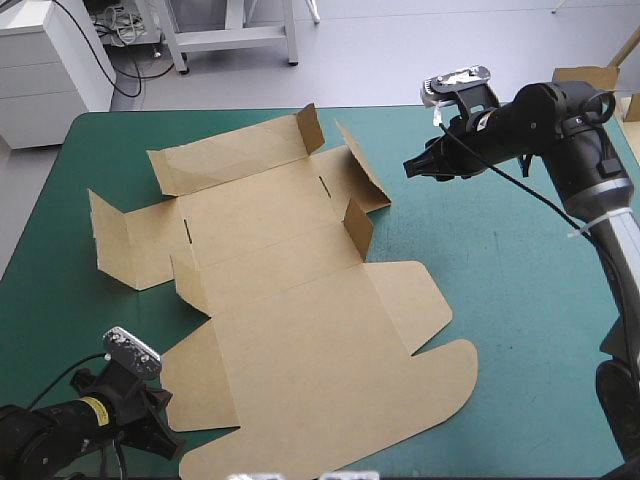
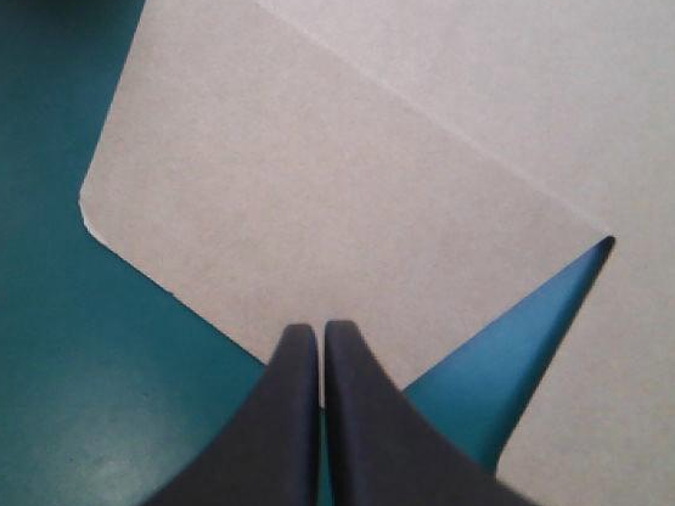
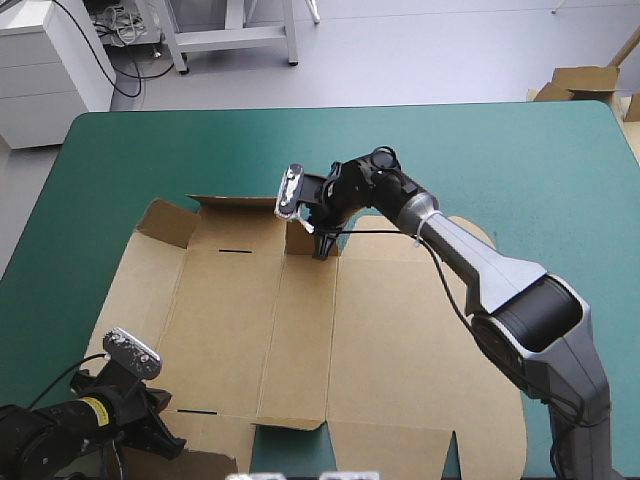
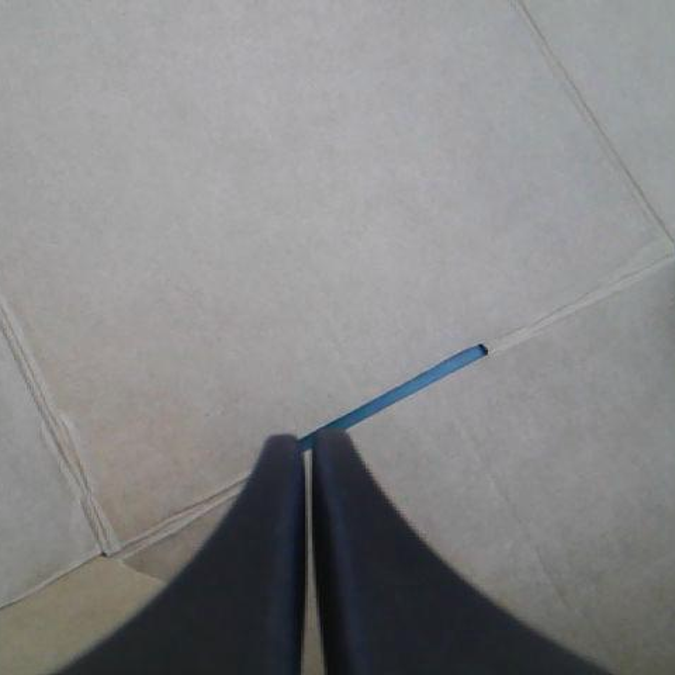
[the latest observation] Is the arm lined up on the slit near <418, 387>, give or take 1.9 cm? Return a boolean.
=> False
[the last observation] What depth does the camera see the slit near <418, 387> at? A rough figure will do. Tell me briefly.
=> Roughly 19 cm.
